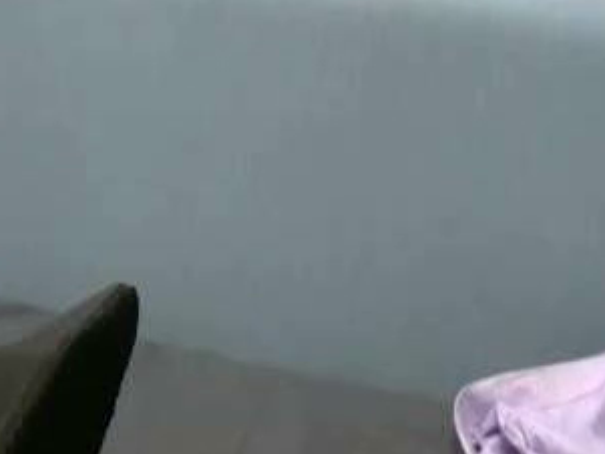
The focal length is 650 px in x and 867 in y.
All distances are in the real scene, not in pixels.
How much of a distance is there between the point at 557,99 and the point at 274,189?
13.12 inches

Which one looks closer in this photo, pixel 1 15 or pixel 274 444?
pixel 274 444

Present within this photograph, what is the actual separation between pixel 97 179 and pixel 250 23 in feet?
0.811

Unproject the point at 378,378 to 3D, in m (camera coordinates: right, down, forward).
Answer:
(0.097, 0.143, 0.807)

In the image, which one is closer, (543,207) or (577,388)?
(577,388)

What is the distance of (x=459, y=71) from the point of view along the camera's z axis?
2.411 ft

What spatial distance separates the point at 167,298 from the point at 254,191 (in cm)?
15.9

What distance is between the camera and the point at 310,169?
0.786 metres

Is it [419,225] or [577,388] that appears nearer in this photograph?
[577,388]

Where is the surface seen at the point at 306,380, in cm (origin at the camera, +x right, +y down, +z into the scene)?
(0.6, 13.4, 75.3)

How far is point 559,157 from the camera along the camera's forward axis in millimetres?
725

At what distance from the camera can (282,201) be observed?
80.0cm

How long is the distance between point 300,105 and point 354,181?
92mm

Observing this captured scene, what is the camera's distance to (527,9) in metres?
0.715

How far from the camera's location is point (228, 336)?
0.841 m

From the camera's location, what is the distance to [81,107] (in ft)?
2.726

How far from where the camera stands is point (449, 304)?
776mm

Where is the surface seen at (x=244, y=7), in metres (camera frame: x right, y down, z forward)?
(-0.064, -0.187, 0.772)

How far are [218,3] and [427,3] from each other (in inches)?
9.36

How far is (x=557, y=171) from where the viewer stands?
0.728 metres

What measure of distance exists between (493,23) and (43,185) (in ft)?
1.872
